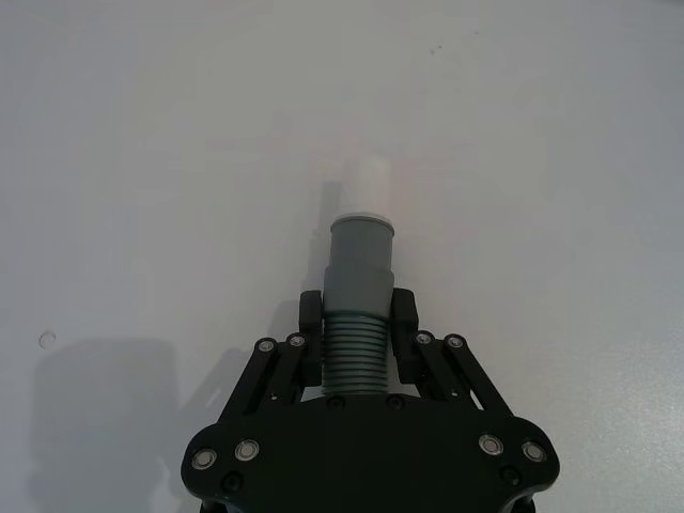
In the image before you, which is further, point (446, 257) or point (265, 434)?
point (446, 257)

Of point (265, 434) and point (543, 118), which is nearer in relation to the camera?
point (265, 434)

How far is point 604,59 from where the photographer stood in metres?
0.24

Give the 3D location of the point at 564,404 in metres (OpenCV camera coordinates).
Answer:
(0.089, 0.062, 0.168)

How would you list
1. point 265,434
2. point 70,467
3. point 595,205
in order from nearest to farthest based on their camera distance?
point 265,434, point 70,467, point 595,205

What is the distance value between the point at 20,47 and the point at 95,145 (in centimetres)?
9.1

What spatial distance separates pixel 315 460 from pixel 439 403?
0.04 meters

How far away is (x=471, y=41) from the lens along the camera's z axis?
0.805ft

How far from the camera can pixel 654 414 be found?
16.6cm

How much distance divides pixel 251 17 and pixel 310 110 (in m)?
0.08

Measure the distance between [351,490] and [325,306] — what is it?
7.9 centimetres

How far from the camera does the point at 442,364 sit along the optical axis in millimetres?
138

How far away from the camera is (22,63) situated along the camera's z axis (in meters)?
0.24

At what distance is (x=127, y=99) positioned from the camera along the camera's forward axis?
0.23m

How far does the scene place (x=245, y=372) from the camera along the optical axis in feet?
0.44

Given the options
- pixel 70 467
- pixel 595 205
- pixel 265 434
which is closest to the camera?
pixel 265 434

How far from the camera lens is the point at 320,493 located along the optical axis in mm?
86

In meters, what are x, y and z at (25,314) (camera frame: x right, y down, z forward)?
(-0.139, 0.028, 0.182)

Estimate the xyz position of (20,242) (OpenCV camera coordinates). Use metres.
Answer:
(-0.151, -0.004, 0.195)

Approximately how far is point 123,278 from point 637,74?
0.29 metres

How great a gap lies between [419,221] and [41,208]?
0.18 metres

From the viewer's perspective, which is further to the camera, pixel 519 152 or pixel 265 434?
pixel 519 152

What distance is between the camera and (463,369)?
0.14 meters
